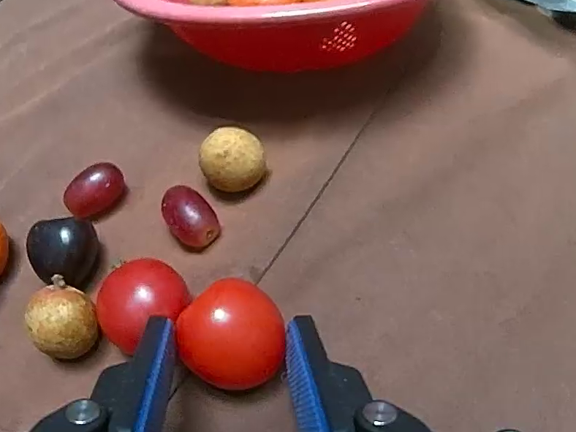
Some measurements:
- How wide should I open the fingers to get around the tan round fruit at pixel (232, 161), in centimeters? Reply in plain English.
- Something like 2.5 cm.
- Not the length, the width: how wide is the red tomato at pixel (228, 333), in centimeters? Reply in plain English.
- I'd estimate 3.1 cm.
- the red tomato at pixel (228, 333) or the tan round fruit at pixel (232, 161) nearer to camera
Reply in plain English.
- I'd say the red tomato.
